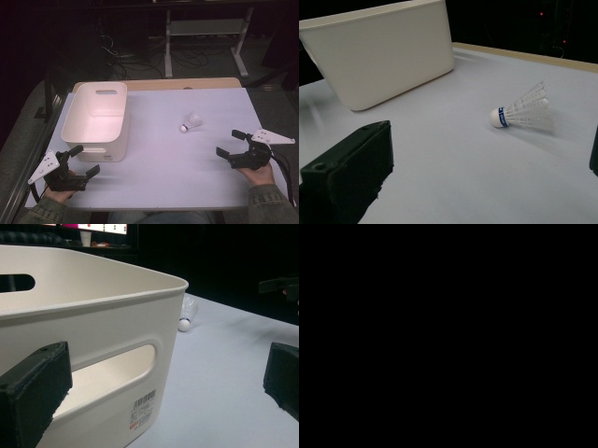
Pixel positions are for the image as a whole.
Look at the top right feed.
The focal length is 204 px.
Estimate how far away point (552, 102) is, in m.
0.305
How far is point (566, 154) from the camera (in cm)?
21.7
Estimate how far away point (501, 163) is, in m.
0.219
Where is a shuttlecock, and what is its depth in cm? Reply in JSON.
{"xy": [520, 112], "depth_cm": 24.4}
